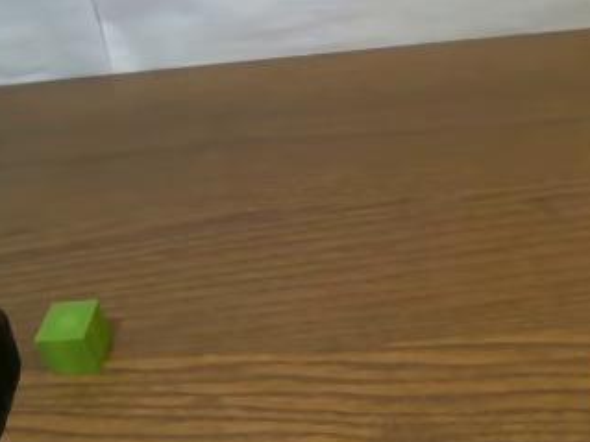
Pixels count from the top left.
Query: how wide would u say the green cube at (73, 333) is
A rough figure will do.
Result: Maybe 4 cm.
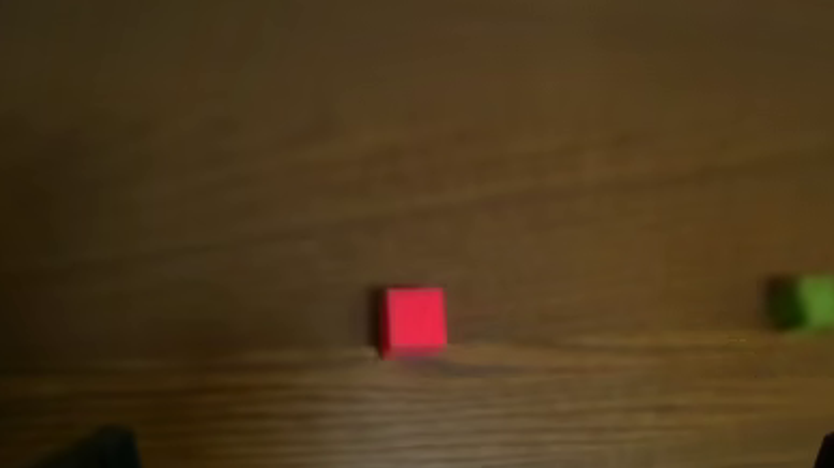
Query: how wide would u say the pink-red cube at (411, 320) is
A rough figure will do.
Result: Maybe 3 cm.
